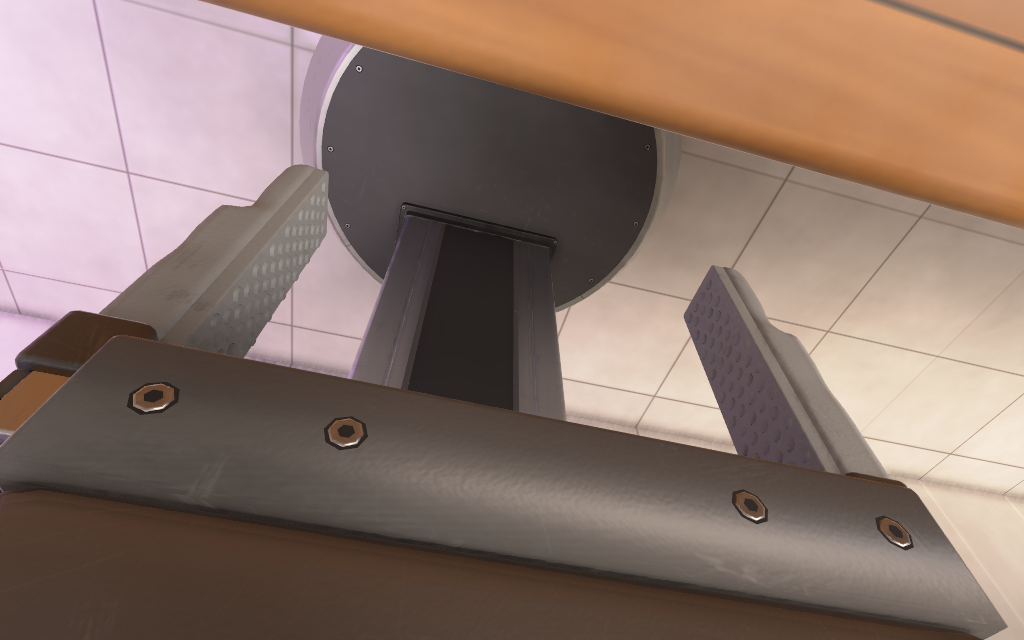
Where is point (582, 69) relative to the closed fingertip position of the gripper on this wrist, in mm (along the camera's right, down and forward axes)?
(18, -53, 2)

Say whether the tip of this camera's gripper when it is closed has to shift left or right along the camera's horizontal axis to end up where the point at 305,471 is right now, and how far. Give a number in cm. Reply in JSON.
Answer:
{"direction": "left", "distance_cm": 2.4}

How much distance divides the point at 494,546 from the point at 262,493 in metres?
0.024

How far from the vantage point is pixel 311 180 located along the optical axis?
13.2 cm

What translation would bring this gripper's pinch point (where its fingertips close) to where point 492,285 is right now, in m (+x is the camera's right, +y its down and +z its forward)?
(-0.027, -0.022, 0.491)

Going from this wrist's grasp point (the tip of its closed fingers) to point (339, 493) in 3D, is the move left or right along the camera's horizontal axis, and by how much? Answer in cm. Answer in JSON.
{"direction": "left", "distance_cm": 2.0}

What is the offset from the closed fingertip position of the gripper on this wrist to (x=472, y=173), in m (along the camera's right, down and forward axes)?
(-0.056, -0.179, 0.555)

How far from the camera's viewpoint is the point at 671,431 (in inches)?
55.47

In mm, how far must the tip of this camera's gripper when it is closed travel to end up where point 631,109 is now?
58

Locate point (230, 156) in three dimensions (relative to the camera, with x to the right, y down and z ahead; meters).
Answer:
(-0.518, -0.301, 0.952)

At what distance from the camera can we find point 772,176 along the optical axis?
97.1 centimetres

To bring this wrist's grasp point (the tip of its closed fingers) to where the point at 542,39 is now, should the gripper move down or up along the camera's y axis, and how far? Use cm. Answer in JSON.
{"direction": "up", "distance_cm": 6.0}

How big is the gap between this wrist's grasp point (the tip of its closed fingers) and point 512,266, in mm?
541

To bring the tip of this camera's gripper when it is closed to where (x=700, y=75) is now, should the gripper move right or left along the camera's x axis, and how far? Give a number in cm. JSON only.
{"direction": "right", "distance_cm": 5.3}

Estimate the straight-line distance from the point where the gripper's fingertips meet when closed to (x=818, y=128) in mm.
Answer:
103

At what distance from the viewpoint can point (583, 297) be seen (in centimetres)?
83.2

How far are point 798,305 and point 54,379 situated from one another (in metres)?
1.289

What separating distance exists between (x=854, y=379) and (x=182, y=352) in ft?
4.993

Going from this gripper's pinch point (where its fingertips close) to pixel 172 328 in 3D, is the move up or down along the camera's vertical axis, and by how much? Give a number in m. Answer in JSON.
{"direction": "down", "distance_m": 0.022}

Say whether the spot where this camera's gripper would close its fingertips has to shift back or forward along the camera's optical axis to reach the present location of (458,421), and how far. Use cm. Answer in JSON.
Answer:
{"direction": "back", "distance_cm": 8.7}
